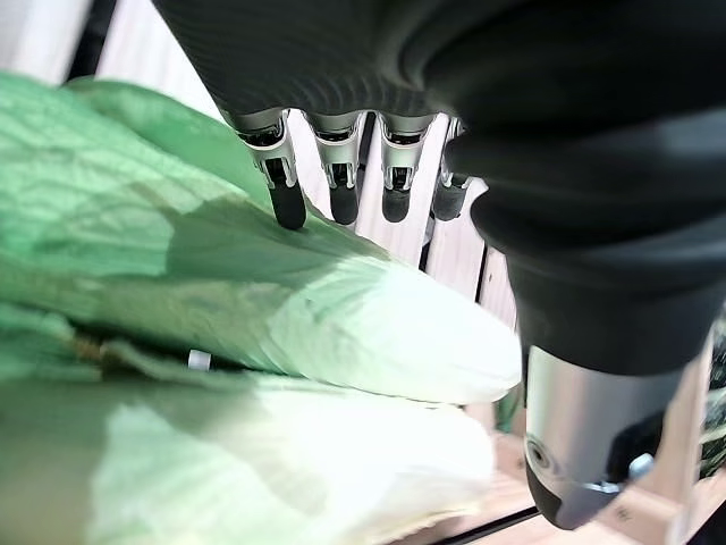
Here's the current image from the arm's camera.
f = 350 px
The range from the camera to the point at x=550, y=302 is 0.06m.
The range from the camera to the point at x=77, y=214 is 0.13m.
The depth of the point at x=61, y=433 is 0.10m.
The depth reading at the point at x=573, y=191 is 0.05m.
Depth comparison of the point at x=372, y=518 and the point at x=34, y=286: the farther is the point at x=372, y=518.
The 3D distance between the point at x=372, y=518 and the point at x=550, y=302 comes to 0.13m.
